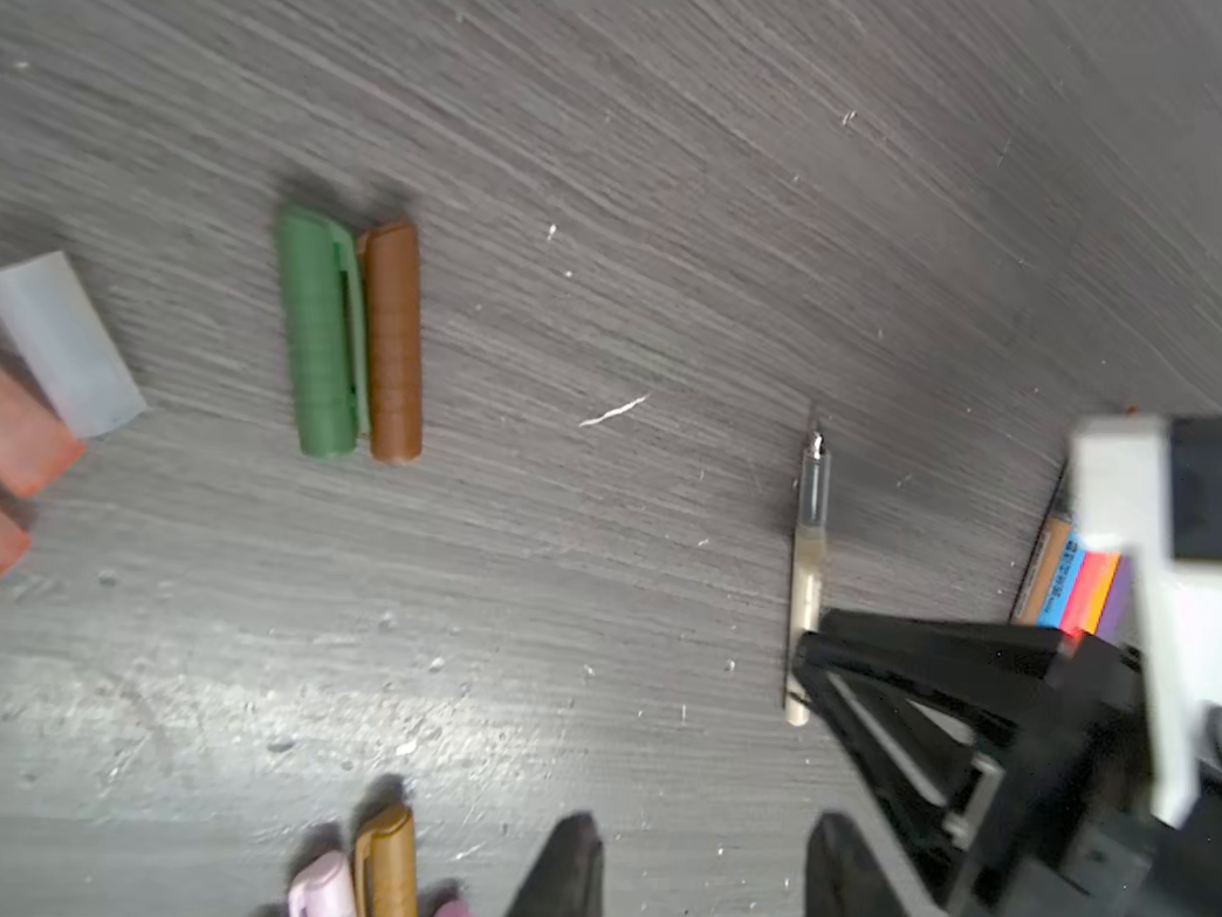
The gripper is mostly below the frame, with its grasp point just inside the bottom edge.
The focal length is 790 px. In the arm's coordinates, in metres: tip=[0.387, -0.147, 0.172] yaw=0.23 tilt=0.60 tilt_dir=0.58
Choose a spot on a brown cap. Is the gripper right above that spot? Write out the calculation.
Brown cap: pixel (391, 340)
Where the gripper would land: (395, 480)
Gap right in the picture: about 0.001 m
Gap up in the picture: about 0.039 m
Picture right, in the arm's axes = (cos(yaw), sin(yaw)) = (cos(0.23), sin(0.23)) = (0.974, 0.228)
Picture up, in the arm's axes = (-sin(yaw), cos(yaw)) = (-0.228, 0.974)
Move = gap right * picture right + gap up * picture up = 0.001 * (0.974, 0.228) + 0.039 * (-0.228, 0.974) = (-0.008, 0.038) m
Target = tip + move = (0.387, -0.147) + (-0.008, 0.038) = (0.379, -0.109) m
Length of the move = sqrt((-0.008)^2 + 0.038^2) = 0.039 m
Lined up (within 0.02 m)? 0.039 >= 0.02, so no
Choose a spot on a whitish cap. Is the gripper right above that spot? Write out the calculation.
Whitish cap: pixel (63, 340)
Where the gripper would land: (395, 480)
Gap right in the picture: about -0.065 m
Gap up in the picture: about 0.046 m
Picture right, in the arm's axes = (cos(yaw), sin(yaw)) = (cos(0.23), sin(0.23)) = (0.974, 0.228)
Picture up, in the arm's axes = (-sin(yaw), cos(yaw)) = (-0.228, 0.974)
Move = gap right * picture right + gap up * picture up = -0.065 * (0.974, 0.228) + 0.046 * (-0.228, 0.974) = (-0.074, 0.030) m
Target = tip + move = (0.387, -0.147) + (-0.074, 0.030) = (0.313, -0.117) m
Length of the move = sqrt((-0.074)^2 + 0.030^2) = 0.080 m
Lined up (within 0.02 m)? 0.080 >= 0.02, so no
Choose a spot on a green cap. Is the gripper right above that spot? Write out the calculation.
Green cap: pixel (321, 328)
Where the gripper would land: (395, 480)
Gap right in the picture: about -0.015 m
Gap up in the picture: about 0.044 m
Picture right, in the arm's axes = (cos(yaw), sin(yaw)) = (cos(0.23), sin(0.23)) = (0.974, 0.228)
Picture up, in the arm's axes = (-sin(yaw), cos(yaw)) = (-0.228, 0.974)
Move = gap right * picture right + gap up * picture up = -0.015 * (0.974, 0.228) + 0.044 * (-0.228, 0.974) = (-0.025, 0.039) m
Target = tip + move = (0.387, -0.147) + (-0.025, 0.039) = (0.362, -0.108) m
Length of the move = sqrt((-0.025)^2 + 0.039^2) = 0.046 m
Lined up (within 0.02 m)? 0.046 >= 0.02, so no
